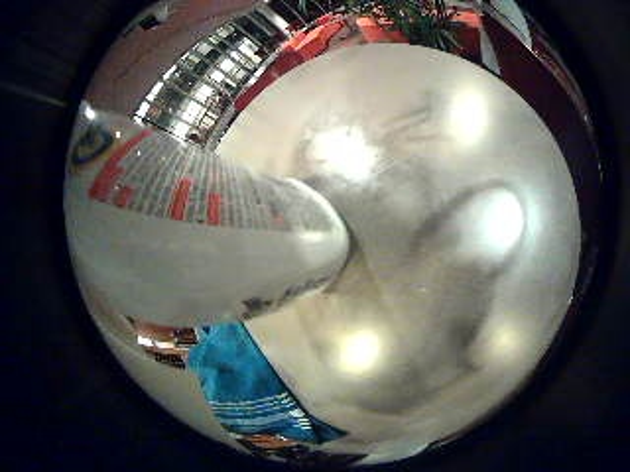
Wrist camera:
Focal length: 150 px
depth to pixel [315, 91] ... 18 cm.
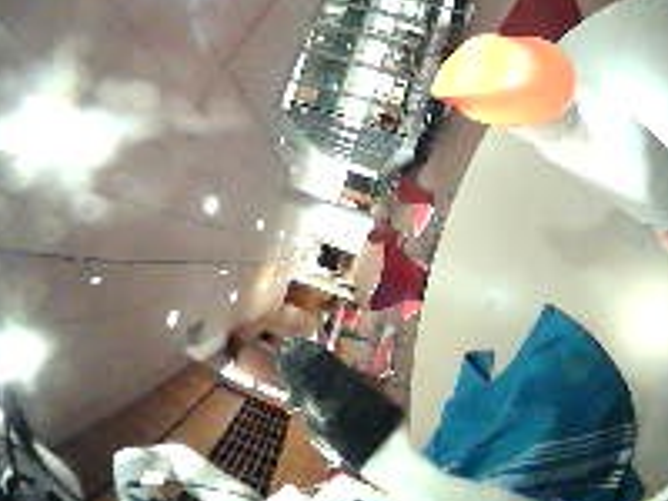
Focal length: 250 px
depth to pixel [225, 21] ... 212 cm.
